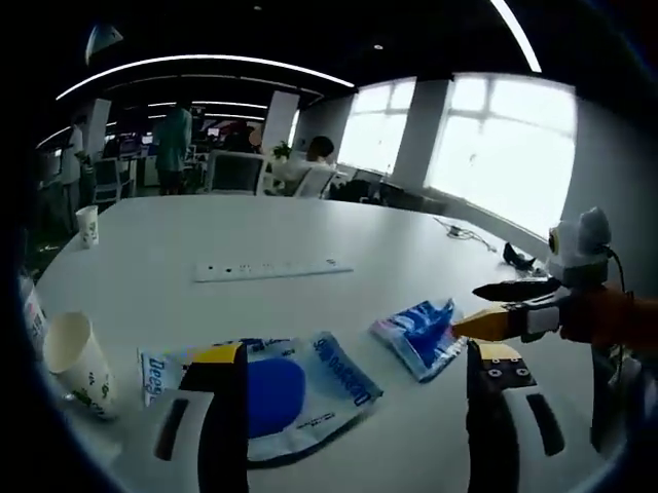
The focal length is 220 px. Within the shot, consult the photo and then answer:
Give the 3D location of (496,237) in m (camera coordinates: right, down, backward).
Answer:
(1.114, -0.119, -1.394)

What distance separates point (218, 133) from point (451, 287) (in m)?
6.254

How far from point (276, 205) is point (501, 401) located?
77.8cm

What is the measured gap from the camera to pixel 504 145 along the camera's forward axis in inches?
65.01

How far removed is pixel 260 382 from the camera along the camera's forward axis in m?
0.157

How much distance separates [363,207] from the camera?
1.006 metres

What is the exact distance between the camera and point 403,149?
9.210ft

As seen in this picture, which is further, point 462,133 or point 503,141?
point 462,133

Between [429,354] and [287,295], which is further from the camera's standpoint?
[287,295]

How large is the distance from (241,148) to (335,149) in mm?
3072

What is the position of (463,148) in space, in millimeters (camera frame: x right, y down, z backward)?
(1323, -1228, -2090)

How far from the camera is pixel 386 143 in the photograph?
3.145 m

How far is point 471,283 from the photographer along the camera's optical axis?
1.608 ft

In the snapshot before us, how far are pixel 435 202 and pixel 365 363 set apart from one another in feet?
7.703

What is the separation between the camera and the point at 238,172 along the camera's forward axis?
134.9 cm

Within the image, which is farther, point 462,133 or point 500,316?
point 462,133

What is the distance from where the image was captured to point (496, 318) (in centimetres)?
13.8
